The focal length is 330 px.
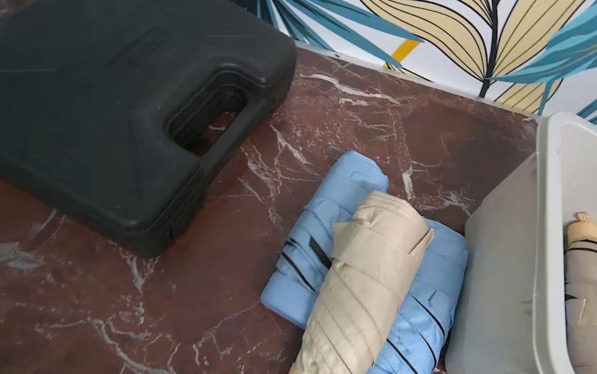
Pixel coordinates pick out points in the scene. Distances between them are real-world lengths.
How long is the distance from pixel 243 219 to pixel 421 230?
16.1 centimetres

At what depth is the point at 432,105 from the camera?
43.8 cm

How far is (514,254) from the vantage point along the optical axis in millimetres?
225

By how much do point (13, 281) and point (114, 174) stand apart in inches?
4.25

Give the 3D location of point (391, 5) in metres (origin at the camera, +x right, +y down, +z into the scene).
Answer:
(0.119, -0.212, 0.413)

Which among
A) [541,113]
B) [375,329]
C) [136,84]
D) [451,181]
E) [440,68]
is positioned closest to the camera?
[375,329]

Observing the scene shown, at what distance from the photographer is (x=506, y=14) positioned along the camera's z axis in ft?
1.298

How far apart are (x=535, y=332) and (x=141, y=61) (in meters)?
0.332

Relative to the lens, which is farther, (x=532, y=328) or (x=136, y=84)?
(x=136, y=84)

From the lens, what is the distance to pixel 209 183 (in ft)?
0.953

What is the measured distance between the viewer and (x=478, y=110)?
17.77 inches

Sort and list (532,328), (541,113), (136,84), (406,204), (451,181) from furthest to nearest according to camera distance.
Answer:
(541,113), (451,181), (136,84), (406,204), (532,328)

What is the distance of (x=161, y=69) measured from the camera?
29.3 centimetres

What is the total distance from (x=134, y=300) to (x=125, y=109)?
0.135 m

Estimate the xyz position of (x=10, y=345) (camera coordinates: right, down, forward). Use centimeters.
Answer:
(-19.0, 10.1, 24.6)

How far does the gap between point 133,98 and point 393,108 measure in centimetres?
29.0

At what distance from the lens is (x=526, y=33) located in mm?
410

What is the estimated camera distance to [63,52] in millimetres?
284

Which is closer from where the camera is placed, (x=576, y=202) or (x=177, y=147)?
(x=177, y=147)

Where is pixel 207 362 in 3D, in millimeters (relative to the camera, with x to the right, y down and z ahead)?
(-67, 125, 256)

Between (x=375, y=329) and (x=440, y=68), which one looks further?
(x=440, y=68)

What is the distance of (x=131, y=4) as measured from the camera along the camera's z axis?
32.2 cm

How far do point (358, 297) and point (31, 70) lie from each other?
0.282 m
